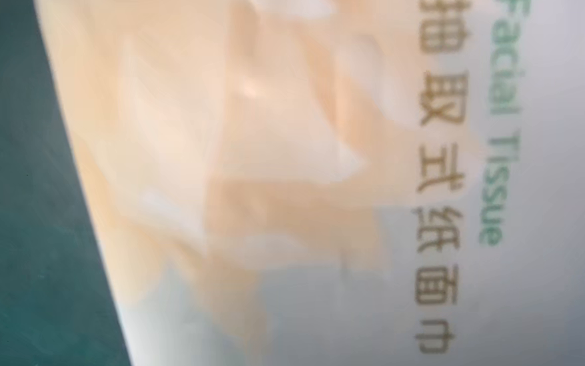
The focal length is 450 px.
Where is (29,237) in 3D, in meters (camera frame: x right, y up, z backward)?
(-0.082, -0.017, -0.148)

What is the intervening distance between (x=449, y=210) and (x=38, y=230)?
0.130 meters

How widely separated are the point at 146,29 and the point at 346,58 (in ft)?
0.093

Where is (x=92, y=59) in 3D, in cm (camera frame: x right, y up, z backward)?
(-2.9, 1.6, -7.1)

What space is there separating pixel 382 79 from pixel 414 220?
0.065ft

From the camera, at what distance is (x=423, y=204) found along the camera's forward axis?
6.6cm

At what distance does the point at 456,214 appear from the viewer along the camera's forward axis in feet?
0.216

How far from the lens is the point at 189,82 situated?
68 mm

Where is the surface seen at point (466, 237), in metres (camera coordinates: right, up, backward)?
(0.027, -0.008, -0.067)

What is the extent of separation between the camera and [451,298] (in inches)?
2.73

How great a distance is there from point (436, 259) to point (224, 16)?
0.148 ft

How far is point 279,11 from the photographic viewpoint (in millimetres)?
64

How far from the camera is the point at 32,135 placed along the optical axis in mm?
138

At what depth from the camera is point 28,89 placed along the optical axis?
5.28 inches

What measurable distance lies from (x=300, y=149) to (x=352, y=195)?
10 mm

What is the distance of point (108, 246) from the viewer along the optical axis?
79 millimetres

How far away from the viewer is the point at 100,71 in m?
0.071

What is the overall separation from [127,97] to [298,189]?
1.10 inches
